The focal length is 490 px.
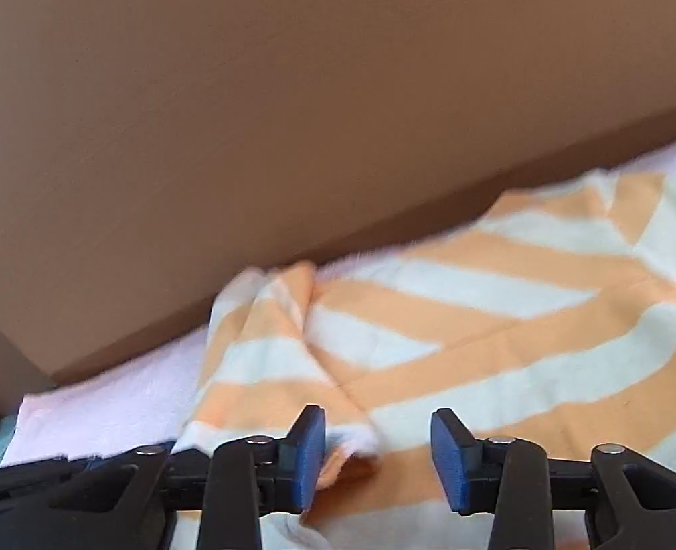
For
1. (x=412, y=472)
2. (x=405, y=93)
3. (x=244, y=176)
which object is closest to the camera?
(x=412, y=472)

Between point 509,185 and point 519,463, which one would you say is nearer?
point 519,463

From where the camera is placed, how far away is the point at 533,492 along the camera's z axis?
0.071 meters

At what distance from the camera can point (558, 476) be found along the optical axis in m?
0.080

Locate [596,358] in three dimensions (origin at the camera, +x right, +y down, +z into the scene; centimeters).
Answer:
(8.8, 2.8, 15.3)

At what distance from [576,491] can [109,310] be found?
0.384 m

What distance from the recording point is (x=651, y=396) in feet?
0.407

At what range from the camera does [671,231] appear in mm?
180

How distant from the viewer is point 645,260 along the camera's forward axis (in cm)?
17.5

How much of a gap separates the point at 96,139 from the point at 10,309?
21.9 centimetres

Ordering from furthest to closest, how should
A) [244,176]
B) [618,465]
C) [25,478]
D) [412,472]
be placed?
[244,176], [25,478], [412,472], [618,465]

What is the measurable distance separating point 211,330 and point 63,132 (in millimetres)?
169

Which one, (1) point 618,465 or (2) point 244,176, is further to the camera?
(2) point 244,176

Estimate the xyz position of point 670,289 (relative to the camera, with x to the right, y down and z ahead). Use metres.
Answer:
(0.120, 0.004, 0.152)

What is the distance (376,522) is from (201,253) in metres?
0.238

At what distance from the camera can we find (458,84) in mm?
252

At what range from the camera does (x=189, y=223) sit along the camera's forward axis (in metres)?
0.325

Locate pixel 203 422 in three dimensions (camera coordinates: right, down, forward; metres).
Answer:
(-0.066, 0.071, 0.231)

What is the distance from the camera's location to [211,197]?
312 millimetres

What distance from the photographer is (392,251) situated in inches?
11.54

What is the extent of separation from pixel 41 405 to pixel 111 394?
0.462 ft

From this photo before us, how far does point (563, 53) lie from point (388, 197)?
135 mm

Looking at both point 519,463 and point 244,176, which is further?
point 244,176
